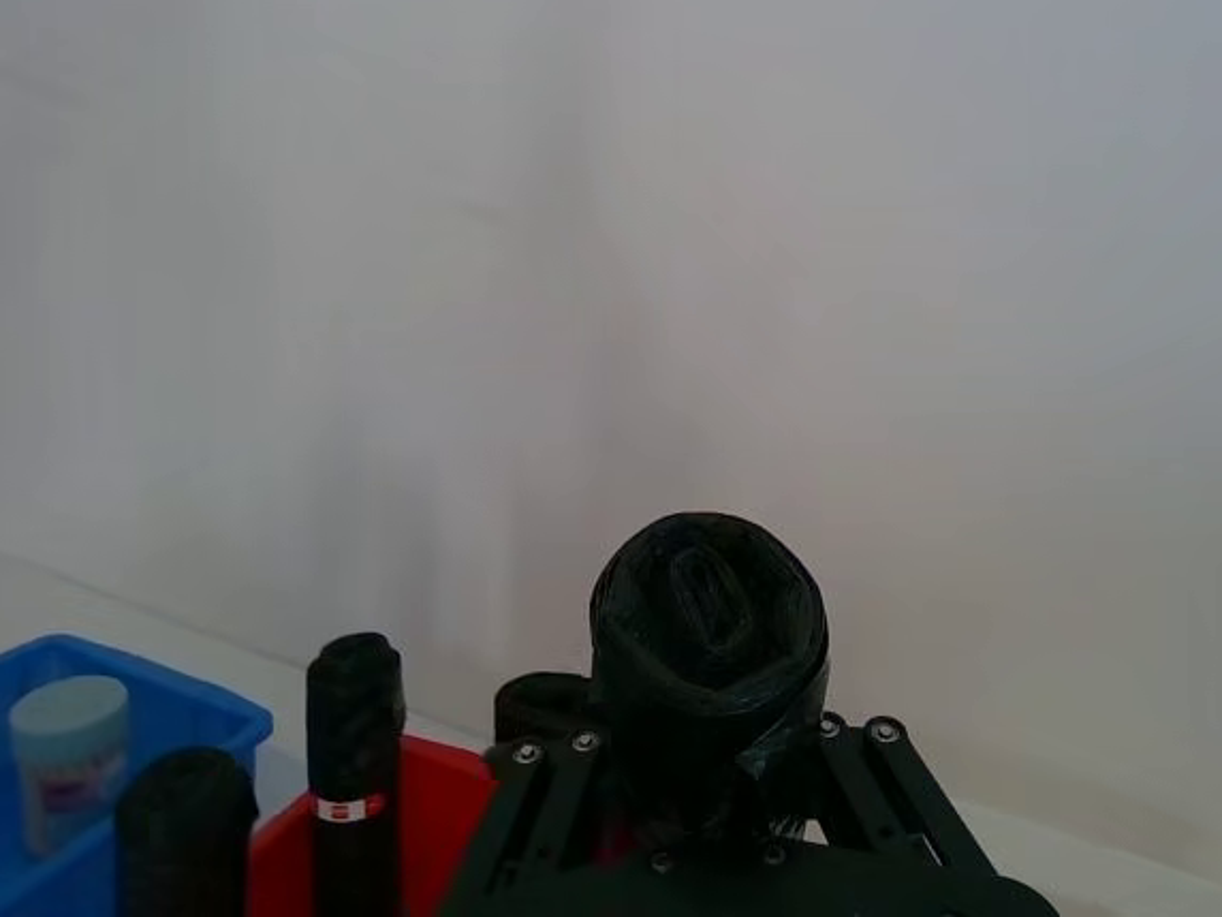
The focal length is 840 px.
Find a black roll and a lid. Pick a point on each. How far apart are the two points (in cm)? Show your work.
Black roll: at (186, 811), depth ≈ 27.0 cm
Lid: at (73, 719), depth ≈ 41.8 cm
Offset in the image plane ≈ 14.7 cm
Depth offset = 41.8 - 27.0 = 14.8 cm
Distance = √(offset in the image plane² + depth offset²) = √(14.7² + 14.8²) = 20.9 cm
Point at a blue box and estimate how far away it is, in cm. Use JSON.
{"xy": [178, 712], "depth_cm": 46.8}
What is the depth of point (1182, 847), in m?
0.414
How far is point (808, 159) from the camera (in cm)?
41.2
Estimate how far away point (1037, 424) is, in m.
0.399
